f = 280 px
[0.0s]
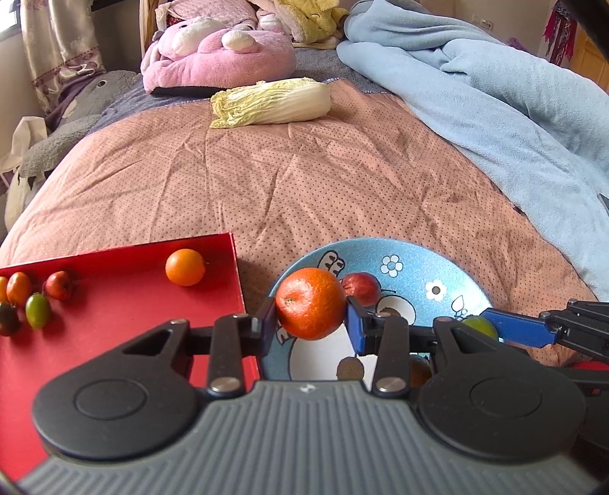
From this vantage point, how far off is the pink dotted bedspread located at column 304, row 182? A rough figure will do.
approximately 14 in
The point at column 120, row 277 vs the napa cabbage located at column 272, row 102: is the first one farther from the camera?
no
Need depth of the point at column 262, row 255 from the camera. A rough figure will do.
approximately 11 in
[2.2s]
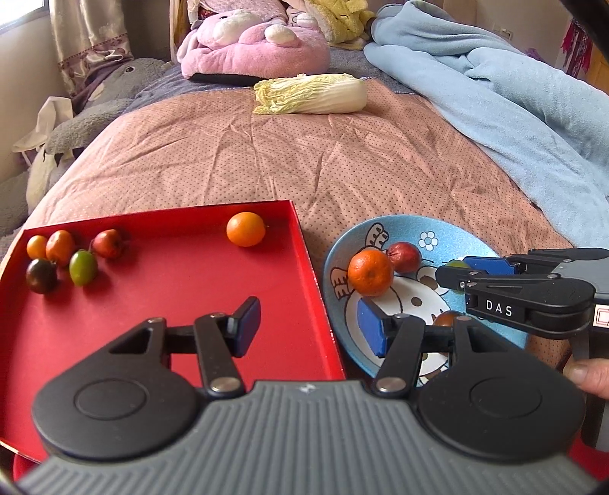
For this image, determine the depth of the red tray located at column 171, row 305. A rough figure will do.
approximately 9 in
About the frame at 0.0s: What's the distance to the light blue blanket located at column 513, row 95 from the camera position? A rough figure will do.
approximately 15 in
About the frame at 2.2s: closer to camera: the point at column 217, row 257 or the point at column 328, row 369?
the point at column 328, row 369
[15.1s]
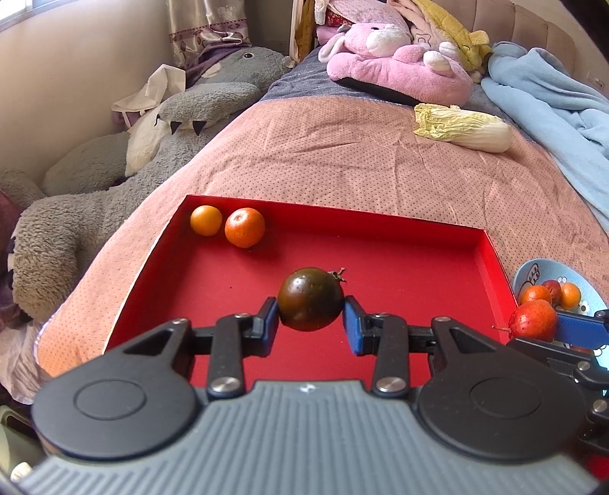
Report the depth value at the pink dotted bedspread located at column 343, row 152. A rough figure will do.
approximately 16 in
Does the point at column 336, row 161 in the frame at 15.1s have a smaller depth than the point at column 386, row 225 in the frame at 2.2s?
no
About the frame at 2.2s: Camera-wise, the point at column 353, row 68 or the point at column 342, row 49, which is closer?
the point at column 353, row 68
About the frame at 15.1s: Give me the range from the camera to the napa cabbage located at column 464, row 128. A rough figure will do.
approximately 18 in
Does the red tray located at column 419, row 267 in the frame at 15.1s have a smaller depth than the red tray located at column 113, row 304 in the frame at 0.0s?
no
